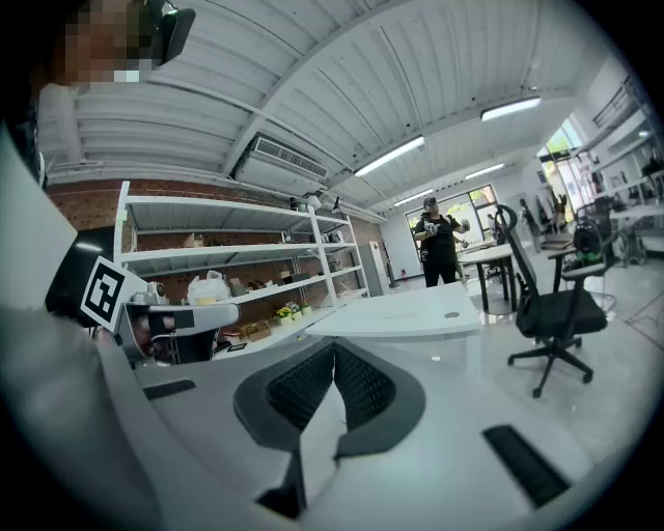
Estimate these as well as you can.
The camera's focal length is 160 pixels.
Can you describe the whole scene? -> This is a wide fisheye view of a bright workshop or lab with a white ribbed ceiling, white tables and a long white shelving unit against a brick wall. A person in dark clothes and a cap stands in the background, and a black office chair is on the right. Part of another person, with the face pixelated, is at the top left, and dark textured gripper fingers are at the bottom.
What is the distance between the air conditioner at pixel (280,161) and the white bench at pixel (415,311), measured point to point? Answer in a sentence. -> Going straight from the air conditioner at pixel (280,161) to the white bench at pixel (415,311) covers 7.7 ft.
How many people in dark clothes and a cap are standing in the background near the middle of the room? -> One
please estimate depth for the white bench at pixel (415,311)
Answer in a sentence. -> The camera is separated from the white bench at pixel (415,311) by 2.2 ft.
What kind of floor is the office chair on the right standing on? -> A shiny, pale floor
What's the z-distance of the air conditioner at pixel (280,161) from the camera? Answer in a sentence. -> The air conditioner at pixel (280,161) sits 6.2 ft from the camera.
